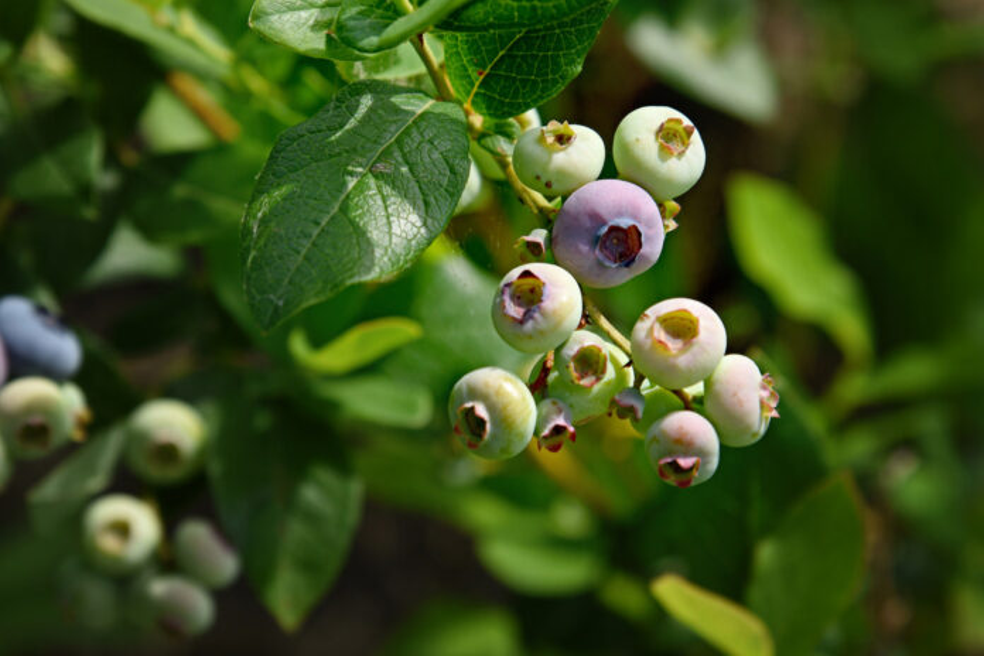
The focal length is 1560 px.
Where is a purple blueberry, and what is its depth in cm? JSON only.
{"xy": [607, 233], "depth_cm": 16.6}
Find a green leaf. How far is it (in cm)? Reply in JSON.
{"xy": [349, 195], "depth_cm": 16.7}
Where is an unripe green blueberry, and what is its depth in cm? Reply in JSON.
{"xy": [679, 344], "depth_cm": 16.8}
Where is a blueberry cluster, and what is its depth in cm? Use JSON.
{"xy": [611, 362], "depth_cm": 17.4}
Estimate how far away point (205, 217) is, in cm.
23.0
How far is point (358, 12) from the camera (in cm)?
17.2
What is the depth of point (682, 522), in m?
0.253
